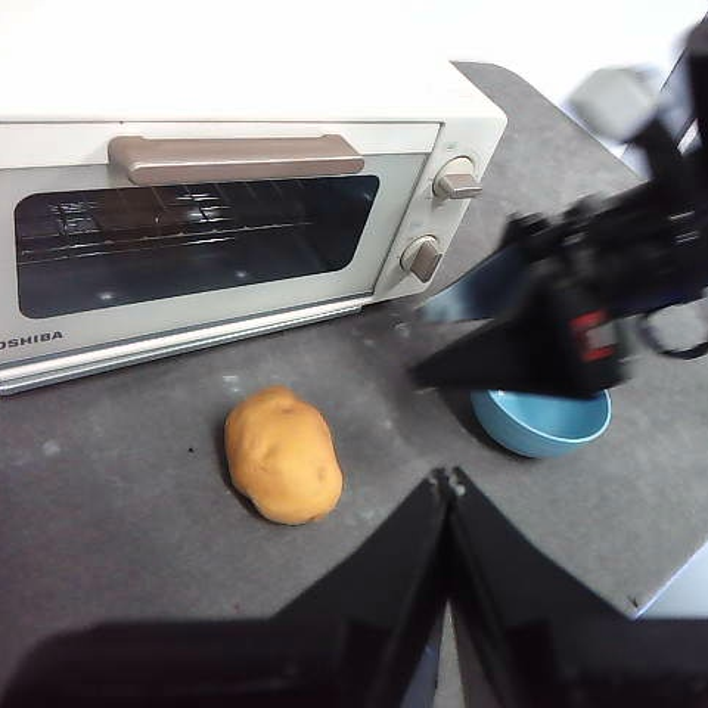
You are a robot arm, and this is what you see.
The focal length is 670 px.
Which way is the potato from the gripper, left or right? -> left
How far apart are the fingertips and the blue bowl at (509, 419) in metres? -> 0.377
Estimate how much forward motion is left before the fingertips draw level with the potato. I need it in metres. -> 0.255
